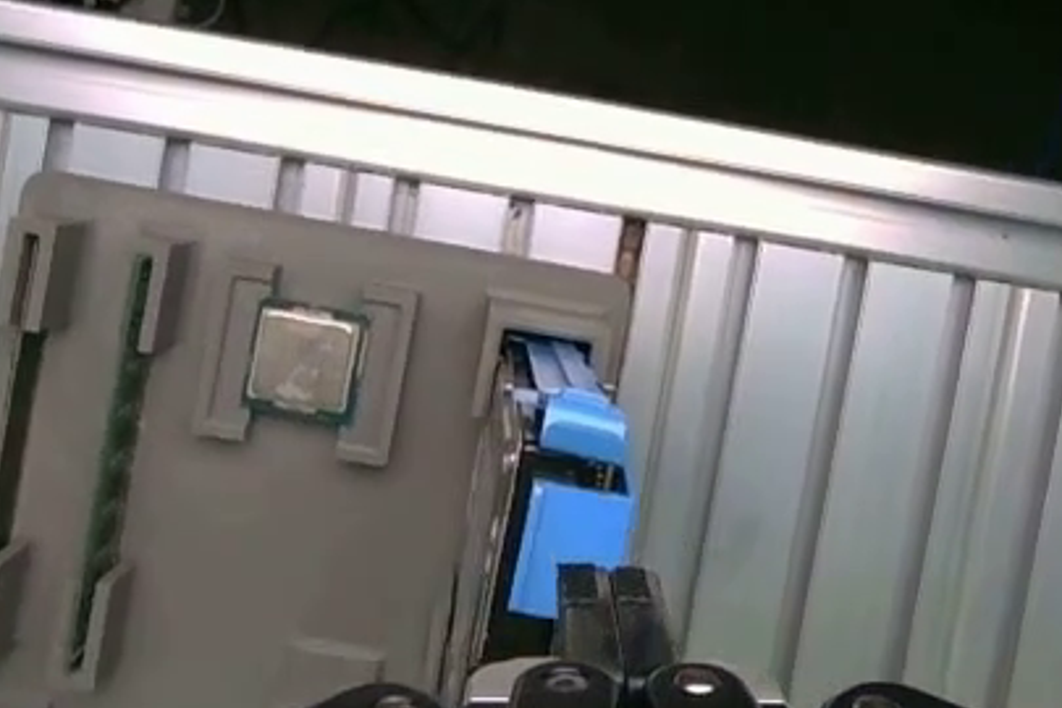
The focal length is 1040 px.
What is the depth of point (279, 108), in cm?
35.5
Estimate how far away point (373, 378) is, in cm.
34.0
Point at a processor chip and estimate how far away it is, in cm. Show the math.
Location: (308, 350)
Edges: (297, 412), (315, 308)
Apparent size = sqrt((315 - 297)^2 + (412 - 308)^2) = 106 px
Real size ≈ 3.4 cm
Distance = focal length * real size / apparent size = 1040 * 3.4 / 106 = 33.4 cm
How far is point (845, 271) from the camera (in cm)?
36.6
